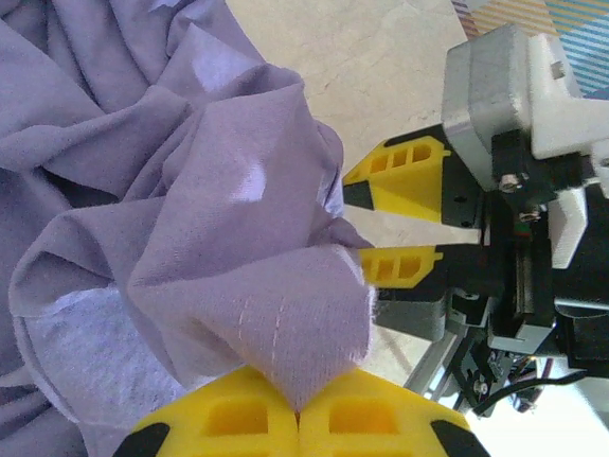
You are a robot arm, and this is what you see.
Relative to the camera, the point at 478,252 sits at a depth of 0.168 m.
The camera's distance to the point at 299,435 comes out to 0.061 m.
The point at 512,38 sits 0.128 m from the camera.
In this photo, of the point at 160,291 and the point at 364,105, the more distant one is the point at 364,105.
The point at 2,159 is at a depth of 0.141 m.
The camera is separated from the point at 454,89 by 0.131 m.
